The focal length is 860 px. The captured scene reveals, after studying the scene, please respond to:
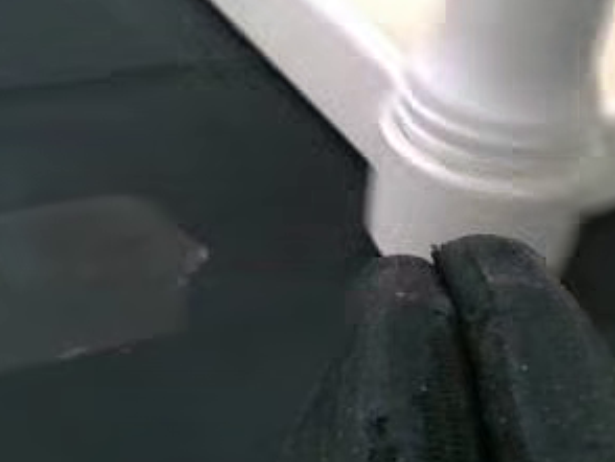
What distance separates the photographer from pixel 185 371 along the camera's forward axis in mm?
183

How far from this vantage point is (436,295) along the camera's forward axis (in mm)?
79

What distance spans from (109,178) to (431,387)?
0.180 meters

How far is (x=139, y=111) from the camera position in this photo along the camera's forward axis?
260 millimetres

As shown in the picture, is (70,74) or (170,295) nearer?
(170,295)

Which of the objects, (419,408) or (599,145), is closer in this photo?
(419,408)

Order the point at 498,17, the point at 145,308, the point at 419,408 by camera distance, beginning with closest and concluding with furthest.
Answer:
the point at 419,408 → the point at 498,17 → the point at 145,308

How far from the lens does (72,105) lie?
0.260 meters

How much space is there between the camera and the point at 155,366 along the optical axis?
183 mm

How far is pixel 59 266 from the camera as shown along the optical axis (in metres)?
0.204

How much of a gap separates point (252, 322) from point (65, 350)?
0.129 feet

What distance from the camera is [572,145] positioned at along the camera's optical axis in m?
0.167

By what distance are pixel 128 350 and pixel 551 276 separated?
12.2cm

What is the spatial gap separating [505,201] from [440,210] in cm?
1.3

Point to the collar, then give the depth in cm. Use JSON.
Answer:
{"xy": [494, 128], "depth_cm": 16.3}

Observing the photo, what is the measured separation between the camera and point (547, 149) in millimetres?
165

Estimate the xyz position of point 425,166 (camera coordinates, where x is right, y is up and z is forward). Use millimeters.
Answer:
(24, 13, 169)

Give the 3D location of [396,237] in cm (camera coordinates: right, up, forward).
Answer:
(2.0, -0.1, 18.7)
